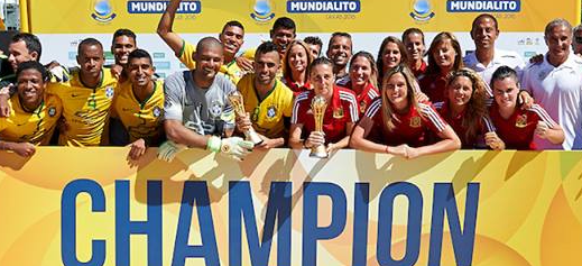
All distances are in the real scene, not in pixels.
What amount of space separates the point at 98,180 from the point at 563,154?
108 inches

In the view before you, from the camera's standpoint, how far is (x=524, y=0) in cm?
950

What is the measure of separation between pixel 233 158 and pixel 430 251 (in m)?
1.29

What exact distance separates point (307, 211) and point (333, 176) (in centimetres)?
25

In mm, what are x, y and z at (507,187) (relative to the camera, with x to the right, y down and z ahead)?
(1285, 327, 4444)

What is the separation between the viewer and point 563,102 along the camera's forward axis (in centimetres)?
483

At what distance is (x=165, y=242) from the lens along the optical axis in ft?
14.2

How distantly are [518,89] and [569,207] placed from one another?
776 mm

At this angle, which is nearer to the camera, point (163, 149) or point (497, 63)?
point (163, 149)

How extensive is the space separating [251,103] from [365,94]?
0.70m

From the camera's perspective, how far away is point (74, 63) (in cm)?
952

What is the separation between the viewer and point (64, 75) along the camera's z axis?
497 centimetres

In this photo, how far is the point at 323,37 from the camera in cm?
959

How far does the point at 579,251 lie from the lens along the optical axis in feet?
15.0

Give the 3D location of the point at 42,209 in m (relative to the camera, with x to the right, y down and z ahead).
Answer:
(-1.41, 0.43, 4.23)

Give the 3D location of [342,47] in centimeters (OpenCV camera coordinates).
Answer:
(36, -59, 521)

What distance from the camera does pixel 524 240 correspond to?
14.8ft

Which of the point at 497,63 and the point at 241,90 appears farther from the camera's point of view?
the point at 497,63

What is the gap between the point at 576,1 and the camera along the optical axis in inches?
375

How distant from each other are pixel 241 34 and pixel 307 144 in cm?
146
